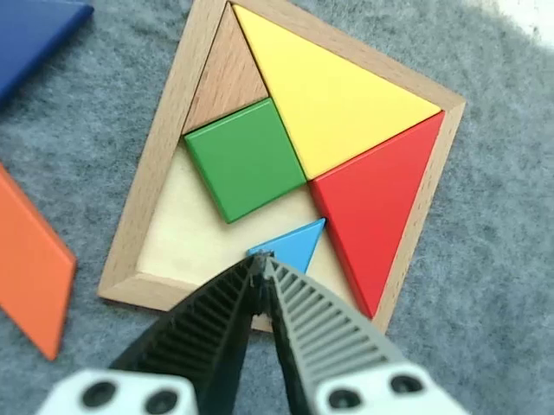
Is pixel (535,332) located more distant from the camera compared to the tray @ (166,143)? Return JSON.

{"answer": true}

i need the depth for the red triangle @ (381,199)
Answer in cm. Return JSON.

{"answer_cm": 16.4}

What's the length of the vector from pixel (364,384) to the red triangle @ (381,199), in cm? Return JSON.

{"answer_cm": 10.1}

Distance of pixel (463,384) from camera < 10 centimeters? Return JSON.

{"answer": false}

